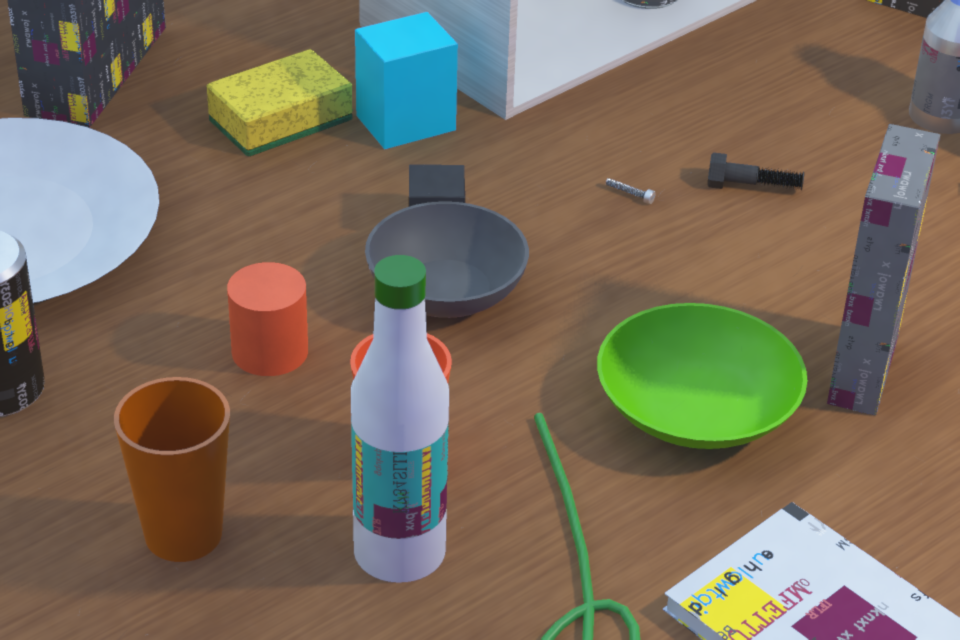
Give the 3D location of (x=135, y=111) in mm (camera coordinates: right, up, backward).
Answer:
(-292, 177, -1691)

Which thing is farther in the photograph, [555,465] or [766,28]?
[766,28]

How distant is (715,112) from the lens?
5.621 feet

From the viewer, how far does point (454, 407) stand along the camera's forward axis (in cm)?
141.3

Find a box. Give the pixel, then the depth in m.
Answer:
(406, 79), 1.623 m

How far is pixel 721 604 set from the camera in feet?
4.114

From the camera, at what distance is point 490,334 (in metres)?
1.476

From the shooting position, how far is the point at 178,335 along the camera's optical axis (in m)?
1.466

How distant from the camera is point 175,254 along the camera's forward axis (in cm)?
154.0

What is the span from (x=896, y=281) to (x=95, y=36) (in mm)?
701

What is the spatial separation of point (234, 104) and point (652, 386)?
44.6cm

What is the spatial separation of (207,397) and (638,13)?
2.353ft

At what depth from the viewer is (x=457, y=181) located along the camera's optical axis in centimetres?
155.0

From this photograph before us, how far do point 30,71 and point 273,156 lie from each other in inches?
8.38

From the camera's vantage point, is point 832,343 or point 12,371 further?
point 832,343

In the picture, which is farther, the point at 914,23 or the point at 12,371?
the point at 914,23

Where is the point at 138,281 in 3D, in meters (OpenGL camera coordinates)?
(-0.259, 0.029, -1.513)

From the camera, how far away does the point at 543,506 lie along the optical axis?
4.393 feet
